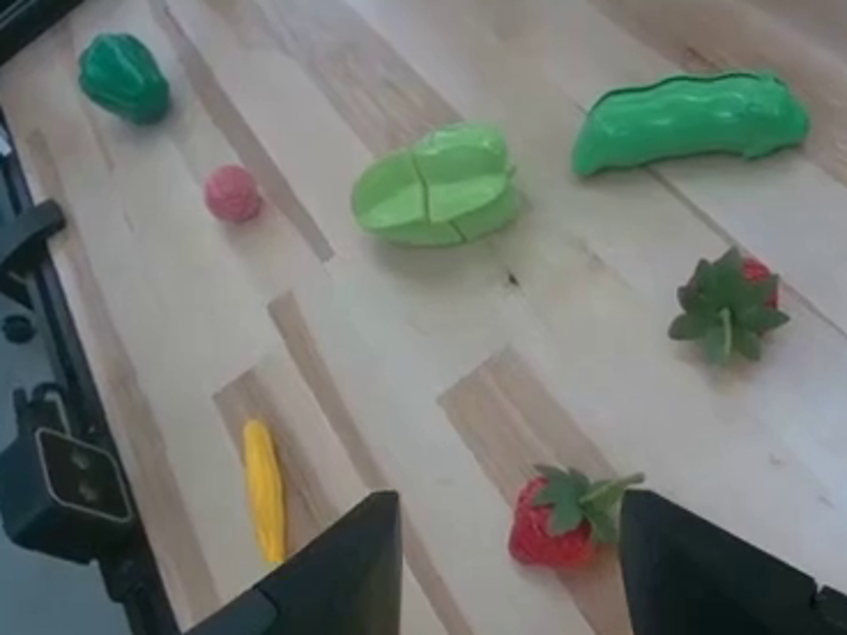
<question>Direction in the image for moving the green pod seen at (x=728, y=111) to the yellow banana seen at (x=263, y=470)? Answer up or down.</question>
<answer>down</answer>
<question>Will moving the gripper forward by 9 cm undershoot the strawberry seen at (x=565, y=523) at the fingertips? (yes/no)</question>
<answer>Yes</answer>
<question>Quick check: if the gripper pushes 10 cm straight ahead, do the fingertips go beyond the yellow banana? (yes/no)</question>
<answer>No</answer>
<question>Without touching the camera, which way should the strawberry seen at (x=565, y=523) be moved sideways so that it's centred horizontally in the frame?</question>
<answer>left</answer>
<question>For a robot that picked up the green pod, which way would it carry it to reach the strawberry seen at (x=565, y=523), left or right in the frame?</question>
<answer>left</answer>
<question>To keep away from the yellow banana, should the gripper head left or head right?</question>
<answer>right</answer>
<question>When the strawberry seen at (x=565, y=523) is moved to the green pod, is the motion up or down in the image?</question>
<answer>up</answer>
